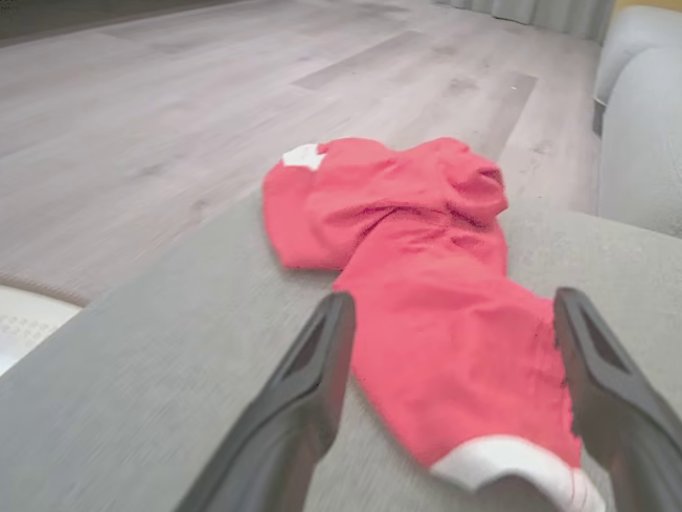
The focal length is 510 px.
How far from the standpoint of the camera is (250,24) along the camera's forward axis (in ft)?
7.82

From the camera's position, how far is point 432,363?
0.763 ft

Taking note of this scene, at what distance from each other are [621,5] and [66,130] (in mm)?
2602

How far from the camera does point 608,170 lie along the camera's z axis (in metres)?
1.02

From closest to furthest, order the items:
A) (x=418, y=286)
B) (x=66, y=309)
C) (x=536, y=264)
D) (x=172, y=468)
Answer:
(x=172, y=468)
(x=418, y=286)
(x=536, y=264)
(x=66, y=309)

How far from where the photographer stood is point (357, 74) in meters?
1.95

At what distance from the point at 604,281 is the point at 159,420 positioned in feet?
0.90

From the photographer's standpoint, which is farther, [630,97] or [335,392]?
[630,97]

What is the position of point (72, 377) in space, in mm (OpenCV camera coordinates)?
(-125, 58, 269)

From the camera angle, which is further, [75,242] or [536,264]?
[75,242]

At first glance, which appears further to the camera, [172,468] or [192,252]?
[192,252]

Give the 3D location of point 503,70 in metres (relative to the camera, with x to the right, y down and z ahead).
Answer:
(0.748, -0.867, 2.284)

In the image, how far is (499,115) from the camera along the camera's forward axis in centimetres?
175.0

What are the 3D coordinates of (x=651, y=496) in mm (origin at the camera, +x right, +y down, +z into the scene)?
(38, 31, 57)

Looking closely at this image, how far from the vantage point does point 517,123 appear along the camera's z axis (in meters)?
1.70

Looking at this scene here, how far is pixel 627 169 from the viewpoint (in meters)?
0.82

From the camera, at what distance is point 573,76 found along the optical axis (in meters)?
2.36

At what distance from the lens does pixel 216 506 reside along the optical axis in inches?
2.56

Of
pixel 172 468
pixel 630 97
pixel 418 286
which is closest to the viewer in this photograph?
pixel 172 468

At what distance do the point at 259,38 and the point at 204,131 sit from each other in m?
0.97

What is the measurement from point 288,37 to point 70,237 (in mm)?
1581

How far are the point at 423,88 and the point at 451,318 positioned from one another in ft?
5.85

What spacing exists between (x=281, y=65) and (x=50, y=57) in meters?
0.70
